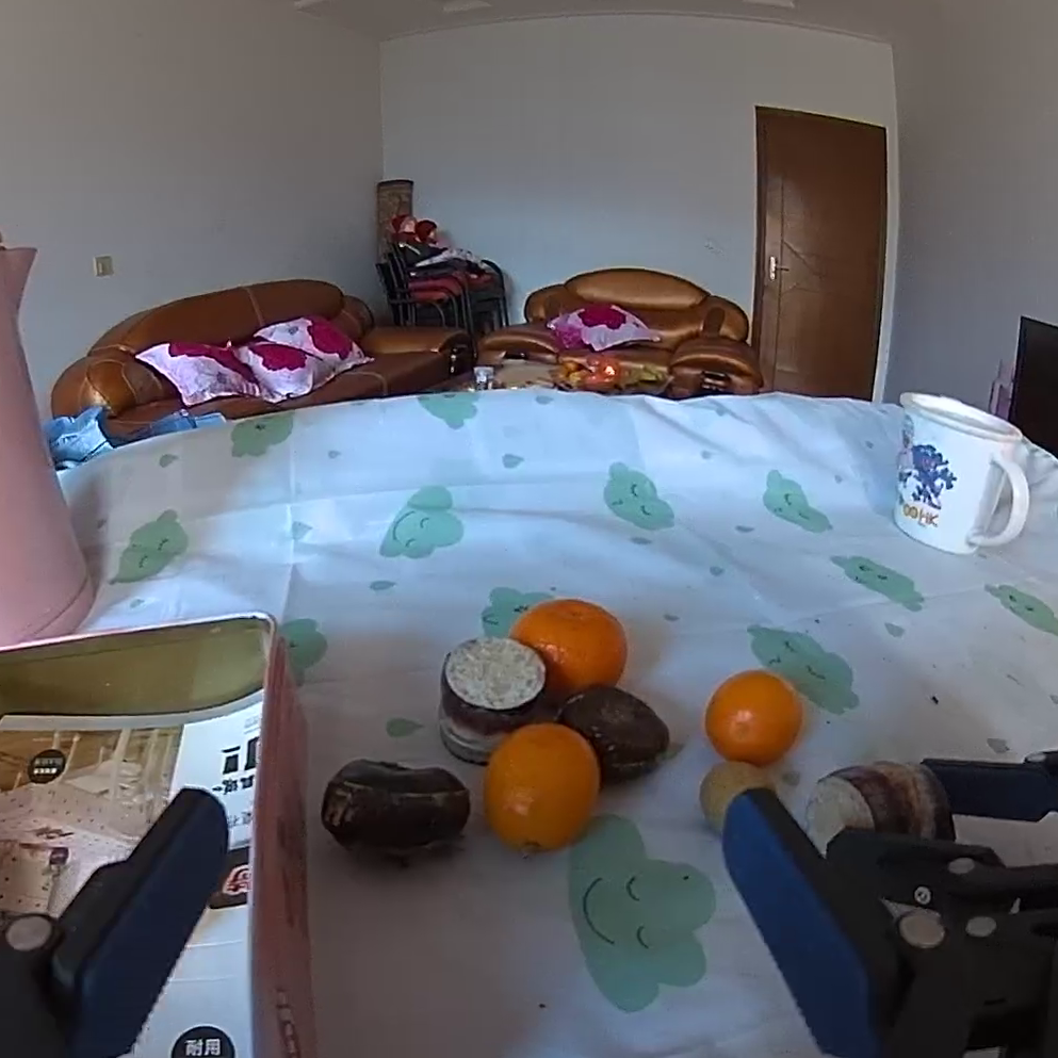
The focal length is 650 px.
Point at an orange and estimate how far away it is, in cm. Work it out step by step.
Pixel: (541, 772)
Opposite edges: (541, 723), (541, 850)
Apparent span = 850 - 723 = 127 px
Actual span ≈ 3.8 cm
Distance = focal length × actual span / apparent span = 650 × 3.8 / 127 = 19.4 cm
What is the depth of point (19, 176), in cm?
165.2
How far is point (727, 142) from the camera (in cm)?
309.5
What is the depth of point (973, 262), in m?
2.123
